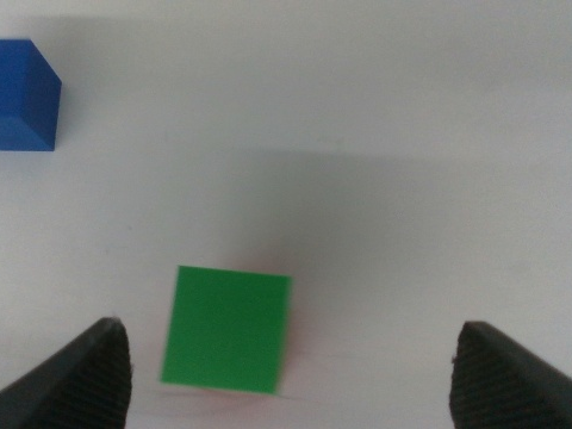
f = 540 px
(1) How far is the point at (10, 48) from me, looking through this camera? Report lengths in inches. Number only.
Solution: 12.2
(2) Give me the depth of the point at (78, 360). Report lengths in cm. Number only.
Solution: 9.2
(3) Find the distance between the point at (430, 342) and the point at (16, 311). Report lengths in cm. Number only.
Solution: 25.4
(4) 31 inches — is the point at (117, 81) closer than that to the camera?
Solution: Yes
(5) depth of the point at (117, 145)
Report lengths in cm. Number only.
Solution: 35.2
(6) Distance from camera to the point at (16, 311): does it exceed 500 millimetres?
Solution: No
